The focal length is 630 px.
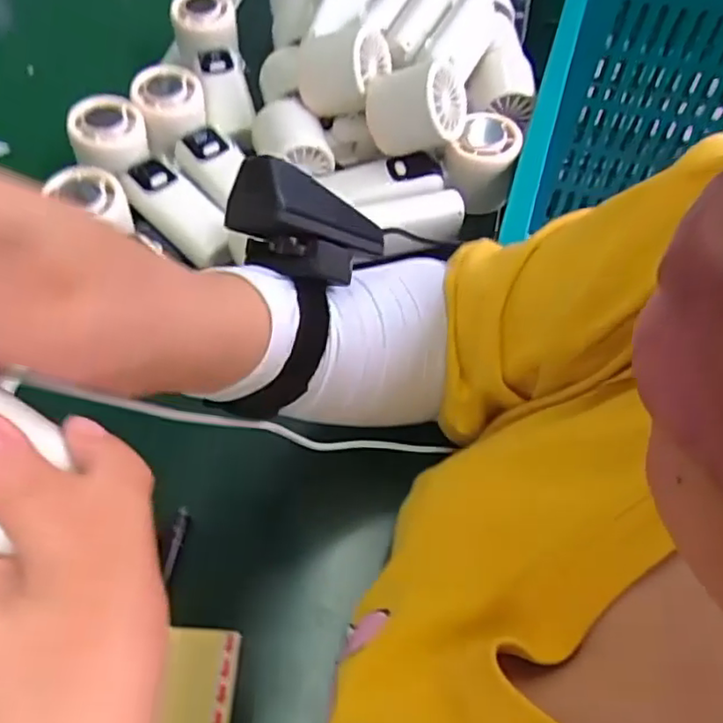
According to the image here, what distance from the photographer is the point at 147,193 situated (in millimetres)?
459

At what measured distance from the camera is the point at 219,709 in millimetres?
305

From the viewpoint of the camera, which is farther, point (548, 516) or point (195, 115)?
point (195, 115)

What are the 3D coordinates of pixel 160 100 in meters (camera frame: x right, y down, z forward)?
(-0.155, -0.200, 0.486)

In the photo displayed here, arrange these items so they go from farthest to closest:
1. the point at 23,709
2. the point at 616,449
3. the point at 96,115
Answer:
the point at 96,115
the point at 616,449
the point at 23,709

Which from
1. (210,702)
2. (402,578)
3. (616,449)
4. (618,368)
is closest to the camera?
(616,449)

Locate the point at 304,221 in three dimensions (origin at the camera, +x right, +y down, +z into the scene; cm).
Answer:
(-2.2, -5.4, 24.4)

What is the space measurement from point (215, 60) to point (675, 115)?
51.9 cm

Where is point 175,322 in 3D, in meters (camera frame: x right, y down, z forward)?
(-0.059, -0.012, 0.196)

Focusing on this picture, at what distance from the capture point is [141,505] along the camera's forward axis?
0.174 metres

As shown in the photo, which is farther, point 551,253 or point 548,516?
point 551,253

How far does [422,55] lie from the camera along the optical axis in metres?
0.470

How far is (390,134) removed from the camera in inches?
18.31

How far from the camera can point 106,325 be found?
174mm

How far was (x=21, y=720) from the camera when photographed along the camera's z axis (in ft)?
0.487

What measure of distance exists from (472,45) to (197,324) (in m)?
0.407

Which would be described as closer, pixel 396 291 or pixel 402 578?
pixel 402 578

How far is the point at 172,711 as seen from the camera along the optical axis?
0.303 metres

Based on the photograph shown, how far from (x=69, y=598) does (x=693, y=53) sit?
0.773m

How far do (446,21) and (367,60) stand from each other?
0.083 meters

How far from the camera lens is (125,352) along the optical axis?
18.4cm

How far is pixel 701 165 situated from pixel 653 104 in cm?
58.8

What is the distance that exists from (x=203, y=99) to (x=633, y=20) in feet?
1.521
